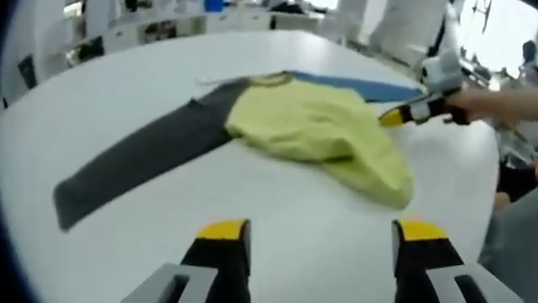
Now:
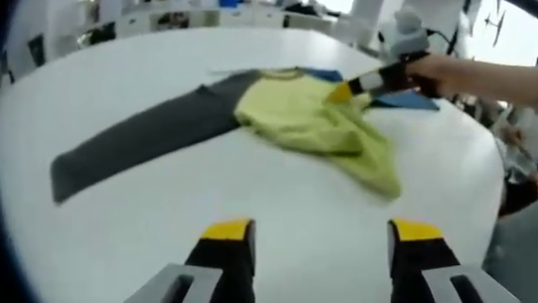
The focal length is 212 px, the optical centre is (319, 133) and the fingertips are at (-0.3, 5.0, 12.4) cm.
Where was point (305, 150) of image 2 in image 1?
[297, 159]
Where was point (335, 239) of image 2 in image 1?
[333, 246]
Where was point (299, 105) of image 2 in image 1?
[289, 113]
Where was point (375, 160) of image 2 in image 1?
[369, 165]
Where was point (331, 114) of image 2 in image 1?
[321, 120]
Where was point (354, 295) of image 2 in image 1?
[355, 298]
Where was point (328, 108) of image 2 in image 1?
[318, 114]
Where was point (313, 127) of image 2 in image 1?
[303, 135]
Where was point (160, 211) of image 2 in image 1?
[161, 229]
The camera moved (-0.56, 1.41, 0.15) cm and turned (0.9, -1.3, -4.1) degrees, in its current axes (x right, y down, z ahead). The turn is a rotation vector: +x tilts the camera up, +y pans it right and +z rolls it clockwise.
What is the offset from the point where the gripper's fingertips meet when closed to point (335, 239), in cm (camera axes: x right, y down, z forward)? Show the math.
Match in image 1: (333, 246)
Lens distortion: too large to triangulate
Estimated depth ≈ 18.5 cm
Right of the camera ≈ 1.5 cm
Down from the camera ≈ 10.3 cm
Offset = (right, down, depth) - fingertips = (1.5, 10.3, 18.5) - (-0.3, 5.0, 12.4) = (1.8, 5.3, 6.1) cm
If I closed now, would that point be between the fingertips? no
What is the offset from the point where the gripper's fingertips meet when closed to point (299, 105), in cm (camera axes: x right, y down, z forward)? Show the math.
Match in image 1: (289, 113)
Lens distortion: small
With the camera's turn undone = (289, 113) rotated by (-0.9, 1.3, 4.1) degrees = (295, 114)
Parallax in y = 114 - 105 = 9 px, too small to triangulate
Estimated depth ≈ 37.0 cm
Right of the camera = (x - centre x) · depth / focal length = (299 - 319) · 37.0 / 212 = -3.5 cm
Down from the camera = (y - centre y) · depth / focal length = (105 - 133) · 37.0 / 212 = -4.9 cm
Offset = (right, down, depth) - fingertips = (-3.5, -4.9, 37.0) - (-0.3, 5.0, 12.4) = (-3.2, -9.9, 24.6) cm
If I closed now, would that point be between the fingertips? no
